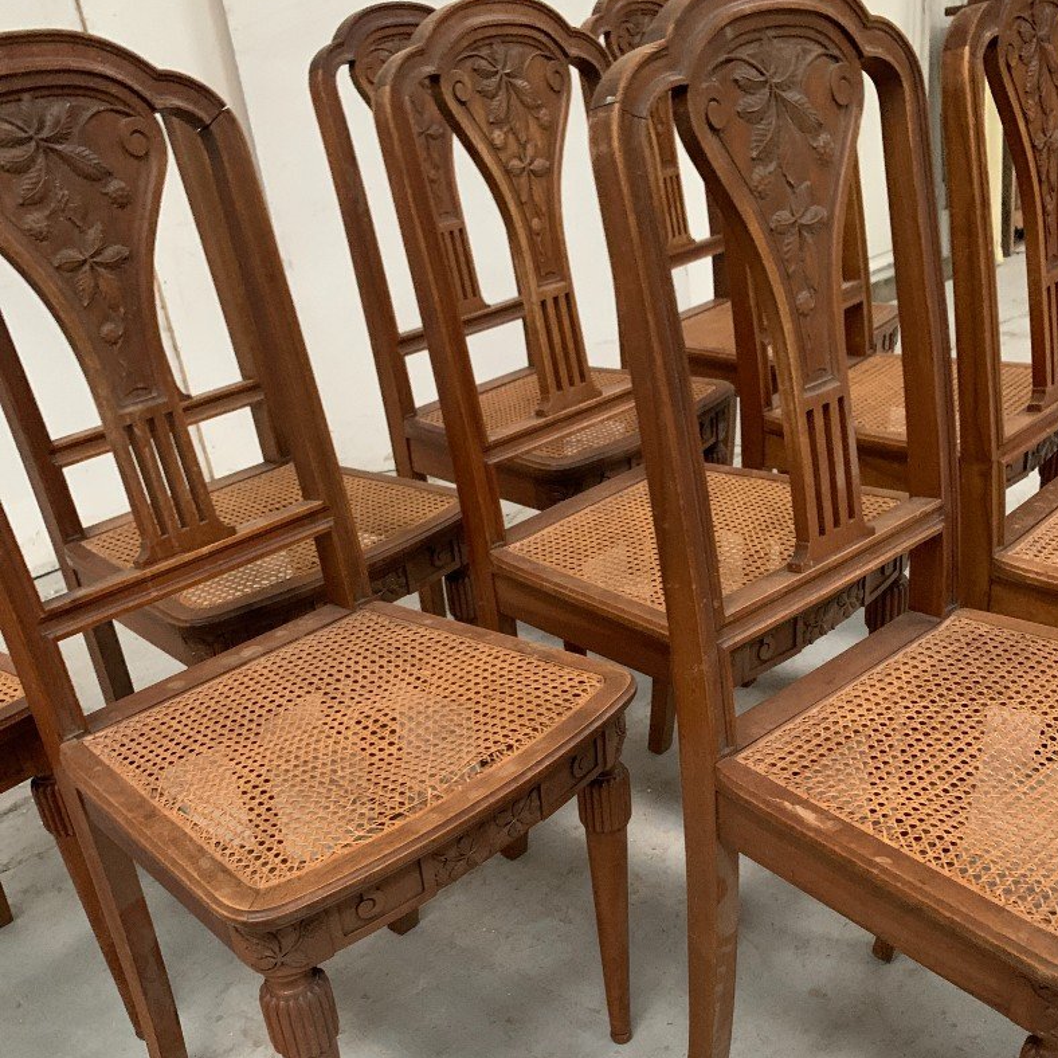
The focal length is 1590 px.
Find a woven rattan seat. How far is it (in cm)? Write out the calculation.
Position in the image: (333, 740)
Edge pixels: (78, 774), (599, 677)
Apparent size = √((599 − 78)² + (774 − 677)²) = 530 px
True size ≈ 46.1 cm
Depth = focal length × true size / apparent size = 1590 × 46.1 / 530 = 138.3 cm
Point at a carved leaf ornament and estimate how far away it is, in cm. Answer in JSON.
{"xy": [1046, 91], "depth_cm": 151.6}
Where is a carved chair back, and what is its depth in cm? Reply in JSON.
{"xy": [791, 250], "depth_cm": 126.3}
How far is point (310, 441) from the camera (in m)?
1.517
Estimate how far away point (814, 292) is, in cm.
129.2
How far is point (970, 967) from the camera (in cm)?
115.3
